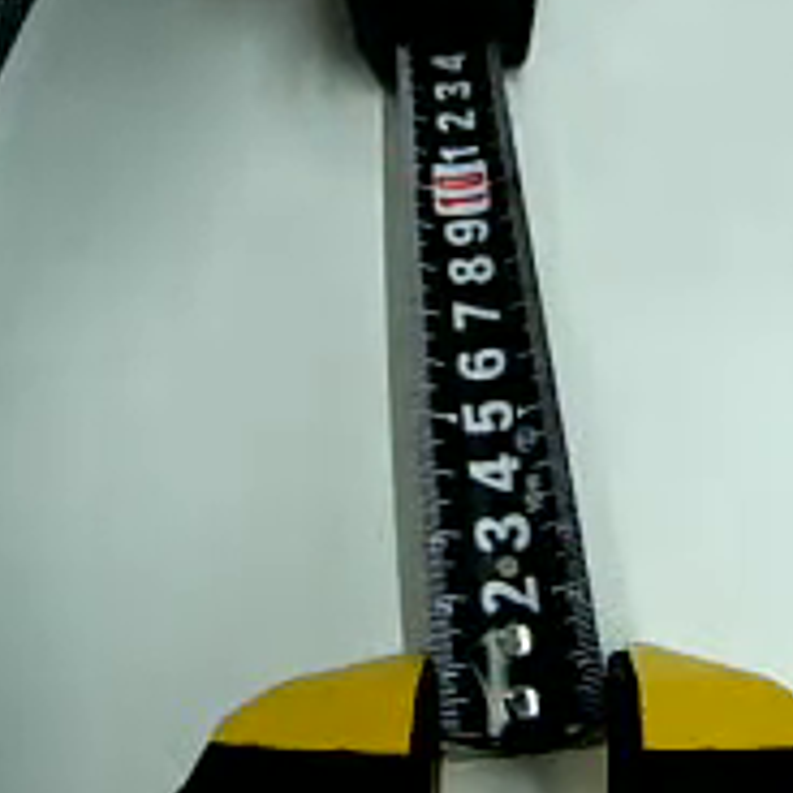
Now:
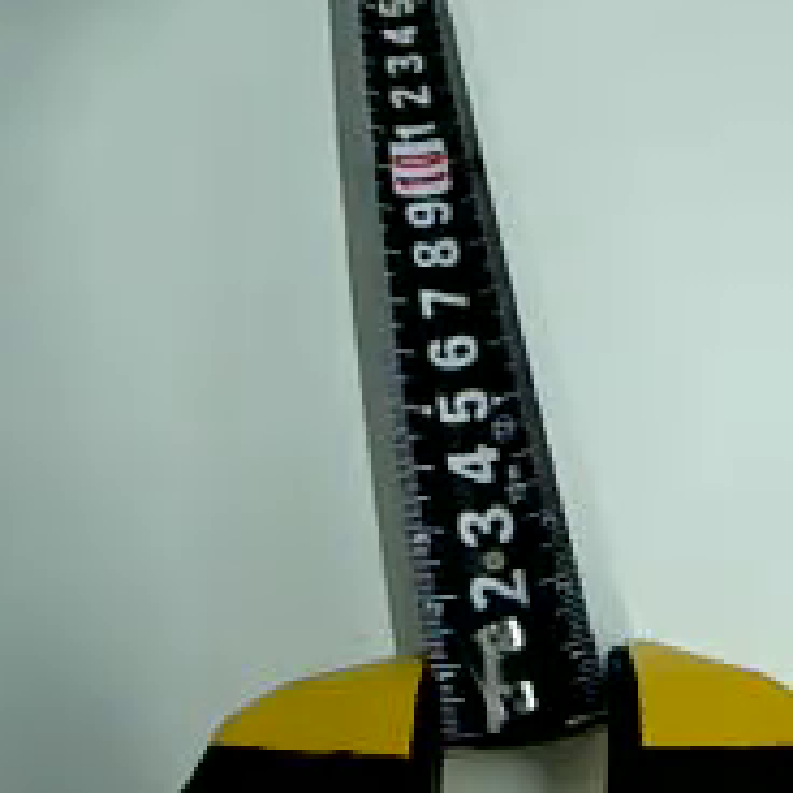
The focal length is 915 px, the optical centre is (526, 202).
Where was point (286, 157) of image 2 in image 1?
[317, 569]
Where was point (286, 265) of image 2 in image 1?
hidden
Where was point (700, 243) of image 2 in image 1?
out of view
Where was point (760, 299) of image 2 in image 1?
out of view
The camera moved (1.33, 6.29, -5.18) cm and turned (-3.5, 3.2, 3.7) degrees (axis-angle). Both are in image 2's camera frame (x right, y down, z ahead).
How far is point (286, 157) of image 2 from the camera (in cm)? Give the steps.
Same point in image 1: (317, 569)
Lens distortion: too large to triangulate
Depth ≈ 19.0 cm
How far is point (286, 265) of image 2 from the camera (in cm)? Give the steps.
Same point in image 1: hidden, so can't triangulate
Depth ≈ 17.3 cm
